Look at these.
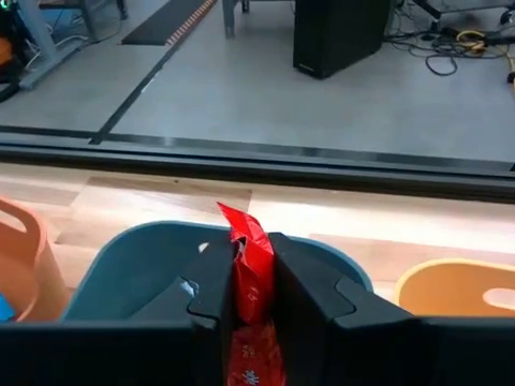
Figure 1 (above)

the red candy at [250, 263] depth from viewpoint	0.3 ft
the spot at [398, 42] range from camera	8.6 ft
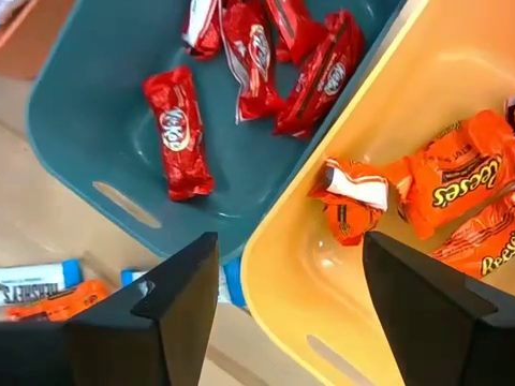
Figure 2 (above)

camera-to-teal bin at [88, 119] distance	0.7 ft
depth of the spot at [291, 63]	0.7 ft
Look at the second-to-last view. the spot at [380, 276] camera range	0.9 ft
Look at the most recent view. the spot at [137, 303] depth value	0.2 ft
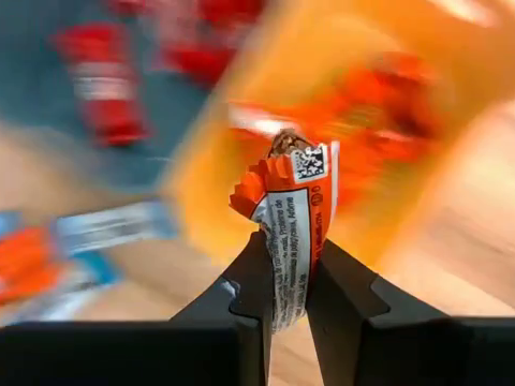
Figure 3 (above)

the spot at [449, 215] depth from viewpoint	0.9 ft
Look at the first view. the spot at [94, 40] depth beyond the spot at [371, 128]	2.8 ft
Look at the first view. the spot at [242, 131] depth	6.2 ft
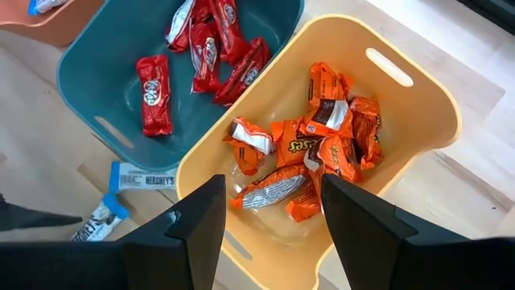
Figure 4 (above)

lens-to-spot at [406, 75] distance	0.7 ft
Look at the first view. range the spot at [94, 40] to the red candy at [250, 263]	10.7 ft
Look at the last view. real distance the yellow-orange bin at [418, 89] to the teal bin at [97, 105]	0.9 ft
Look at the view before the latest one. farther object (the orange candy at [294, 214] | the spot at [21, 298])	The spot at [21, 298]
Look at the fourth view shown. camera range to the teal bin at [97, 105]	0.8 ft
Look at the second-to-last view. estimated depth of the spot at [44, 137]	0.9 ft
